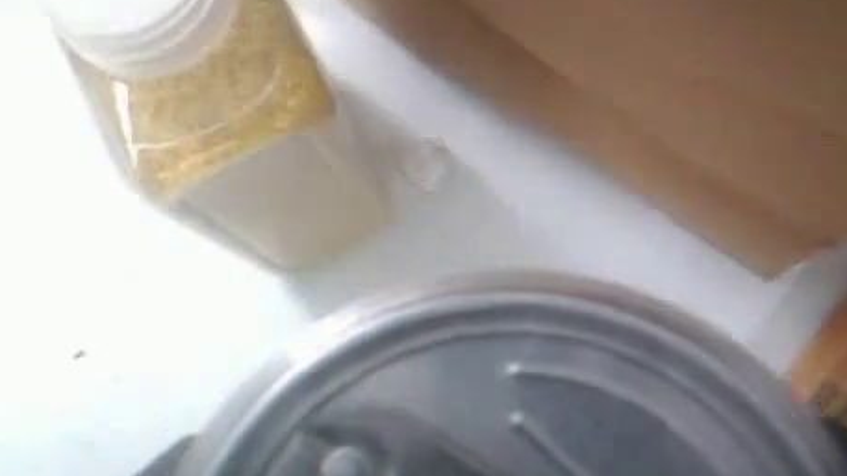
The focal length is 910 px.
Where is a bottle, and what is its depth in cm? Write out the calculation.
Position in the image: (225, 126)
Opposite edges: (101, 125), (295, 24)
Size in pixels = sqrt((295 - 101)^2 + (125 - 24)^2) = 219 px
True size ≈ 5.3 cm
Depth = focal length * true size / size in pixels = 910 * 5.3 / 219 = 22.0 cm
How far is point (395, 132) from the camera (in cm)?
36.3
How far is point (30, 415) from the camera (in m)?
0.339
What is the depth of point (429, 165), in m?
0.359
